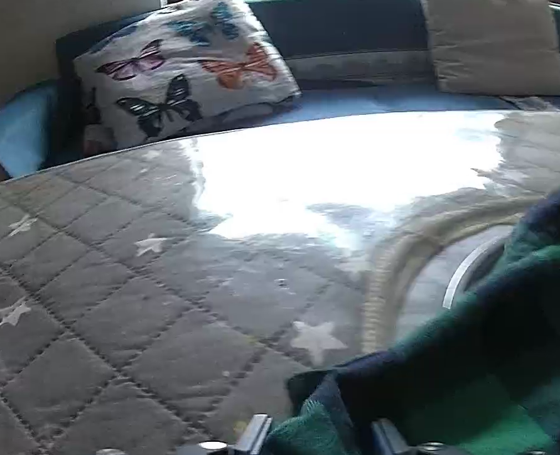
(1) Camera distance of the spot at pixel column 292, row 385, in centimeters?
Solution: Approximately 19.1 centimeters.
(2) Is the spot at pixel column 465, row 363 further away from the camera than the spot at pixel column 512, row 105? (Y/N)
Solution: N.
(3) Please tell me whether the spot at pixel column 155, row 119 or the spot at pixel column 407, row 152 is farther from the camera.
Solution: The spot at pixel column 155, row 119.
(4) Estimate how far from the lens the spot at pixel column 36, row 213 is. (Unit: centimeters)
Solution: Approximately 36.5 centimeters.
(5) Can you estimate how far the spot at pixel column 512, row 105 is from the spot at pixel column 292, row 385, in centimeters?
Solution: Approximately 163.1 centimeters.
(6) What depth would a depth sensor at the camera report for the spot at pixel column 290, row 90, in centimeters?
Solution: Approximately 148.3 centimeters.
